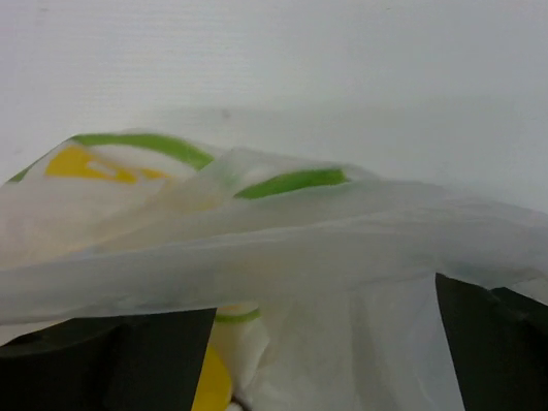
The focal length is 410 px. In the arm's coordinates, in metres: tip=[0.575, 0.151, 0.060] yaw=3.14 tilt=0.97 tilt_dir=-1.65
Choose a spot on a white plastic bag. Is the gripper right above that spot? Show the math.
White plastic bag: pixel (322, 404)
Where the gripper would land: (318, 263)
Error right in the image ~ 0.001 m
Error up in the image ~ -0.063 m
Image right, in the arm's axes = (cos(yaw), sin(yaw)) = (cos(3.14), sin(3.14)) = (-1.000, 0.002)
Image up, in the arm's axes = (-sin(yaw), cos(yaw)) = (-0.002, -1.000)
Move = error right * image right + error up * image up = 0.001 * (-1.000, 0.002) + (-0.063) * (-0.002, -1.000) = (-0.001, 0.063) m
Target = tip + move = (0.575, 0.151) + (-0.001, 0.063) = (0.574, 0.214) m
Distance to move = sqrt((-0.001)**2 + 0.063**2) = 0.063 m
Lined up (within 0.02 m)? 0.063 >= 0.02, so no
